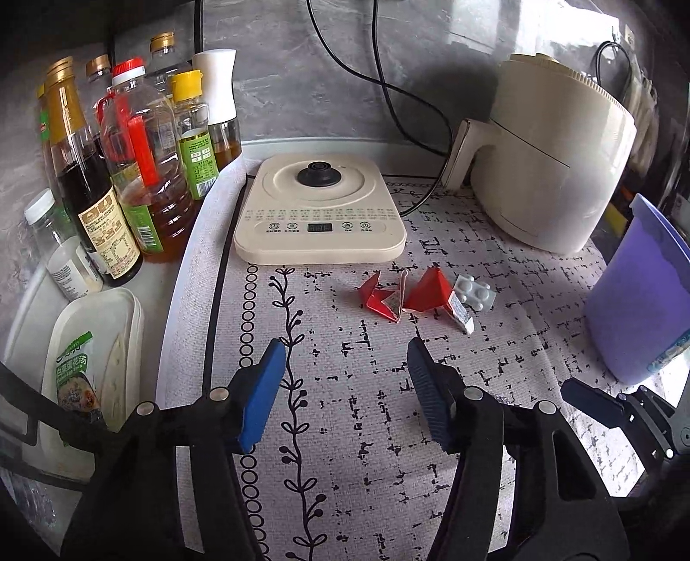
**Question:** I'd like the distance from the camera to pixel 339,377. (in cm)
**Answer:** Approx. 18.4 cm.

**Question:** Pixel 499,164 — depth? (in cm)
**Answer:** Approx. 29.4 cm.

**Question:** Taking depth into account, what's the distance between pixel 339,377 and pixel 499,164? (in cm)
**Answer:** Approx. 33.1 cm.

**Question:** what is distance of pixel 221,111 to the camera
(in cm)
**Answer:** Approx. 26.1 cm.

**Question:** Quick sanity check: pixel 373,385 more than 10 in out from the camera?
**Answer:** No.

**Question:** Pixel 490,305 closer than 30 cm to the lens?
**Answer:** Yes.

